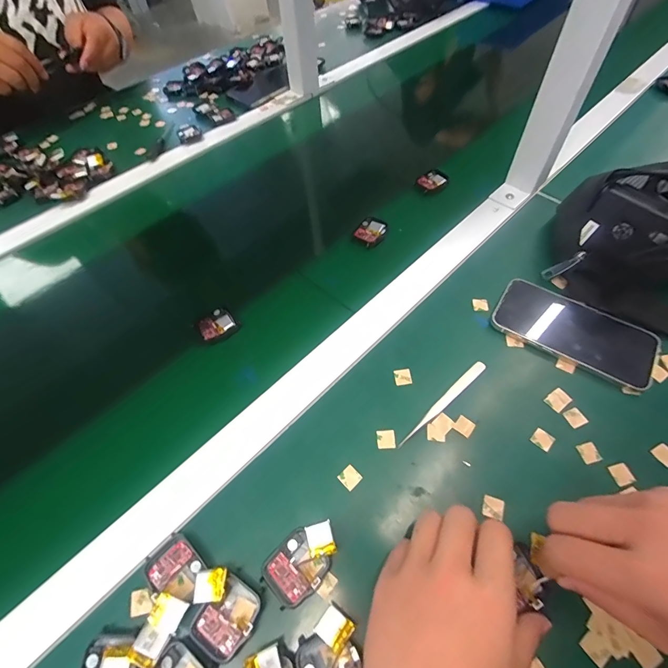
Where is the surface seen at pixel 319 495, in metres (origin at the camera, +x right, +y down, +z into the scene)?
(-0.013, 0.146, 0.332)

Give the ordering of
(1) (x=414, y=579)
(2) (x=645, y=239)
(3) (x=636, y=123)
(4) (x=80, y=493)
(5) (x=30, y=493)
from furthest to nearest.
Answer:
(3) (x=636, y=123)
(4) (x=80, y=493)
(5) (x=30, y=493)
(2) (x=645, y=239)
(1) (x=414, y=579)

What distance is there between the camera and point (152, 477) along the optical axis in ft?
1.89

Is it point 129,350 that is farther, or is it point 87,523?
point 129,350

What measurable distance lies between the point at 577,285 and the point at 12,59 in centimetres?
86.3

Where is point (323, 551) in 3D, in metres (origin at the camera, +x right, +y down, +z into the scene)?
(-0.008, 0.156, 0.264)

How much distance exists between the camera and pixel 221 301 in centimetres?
113.4

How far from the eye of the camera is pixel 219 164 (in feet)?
3.22

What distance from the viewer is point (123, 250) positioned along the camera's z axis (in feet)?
3.23

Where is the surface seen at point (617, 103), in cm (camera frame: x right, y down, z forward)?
(51.2, -41.5, 66.3)

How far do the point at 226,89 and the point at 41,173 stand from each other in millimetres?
362

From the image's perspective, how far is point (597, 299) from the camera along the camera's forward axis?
1.267 feet

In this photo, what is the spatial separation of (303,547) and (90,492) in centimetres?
38.7

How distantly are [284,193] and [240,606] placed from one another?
0.97 m

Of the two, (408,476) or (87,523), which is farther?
(87,523)

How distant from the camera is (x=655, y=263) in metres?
0.34

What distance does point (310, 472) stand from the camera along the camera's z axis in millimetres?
341

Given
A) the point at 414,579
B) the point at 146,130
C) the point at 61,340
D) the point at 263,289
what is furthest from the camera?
the point at 263,289

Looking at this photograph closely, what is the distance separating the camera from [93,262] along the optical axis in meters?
0.95

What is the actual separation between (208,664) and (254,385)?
506 millimetres

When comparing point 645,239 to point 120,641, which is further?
point 645,239

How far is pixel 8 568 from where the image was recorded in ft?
1.25

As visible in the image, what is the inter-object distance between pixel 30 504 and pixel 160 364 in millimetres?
613
